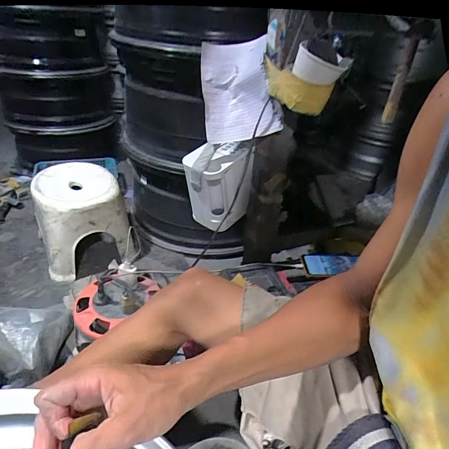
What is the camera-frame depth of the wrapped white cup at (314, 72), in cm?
61.2
